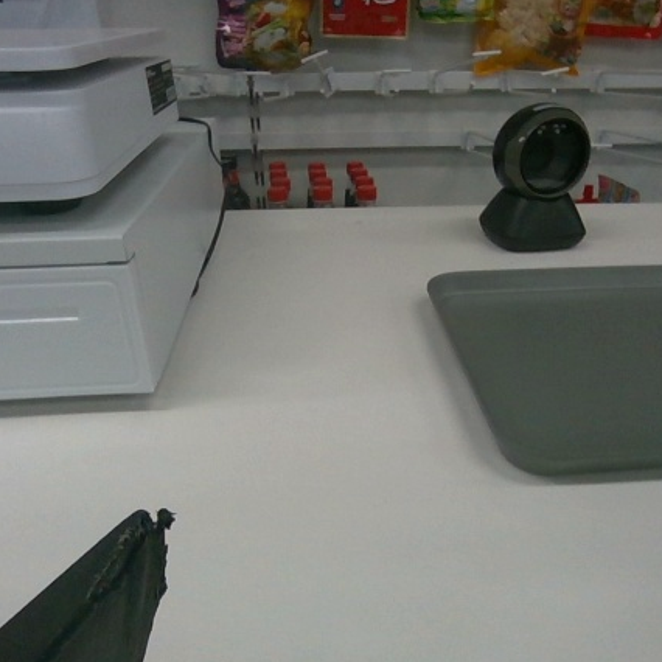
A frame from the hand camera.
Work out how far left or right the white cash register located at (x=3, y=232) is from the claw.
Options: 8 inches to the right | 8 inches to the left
8 inches to the left
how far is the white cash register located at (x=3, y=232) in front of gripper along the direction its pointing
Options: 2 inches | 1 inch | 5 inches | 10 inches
10 inches
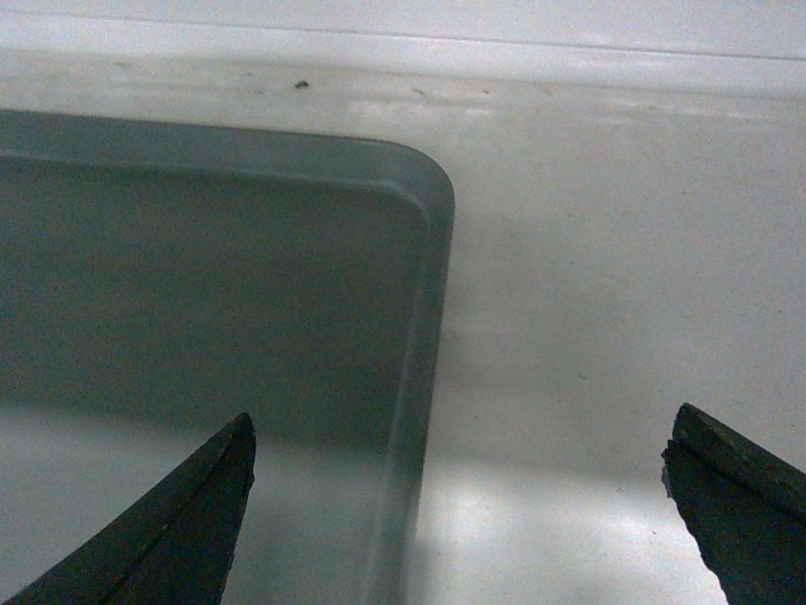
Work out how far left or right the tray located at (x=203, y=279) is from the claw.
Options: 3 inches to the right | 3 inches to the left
3 inches to the left
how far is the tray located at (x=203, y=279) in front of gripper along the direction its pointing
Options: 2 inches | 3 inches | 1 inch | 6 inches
3 inches
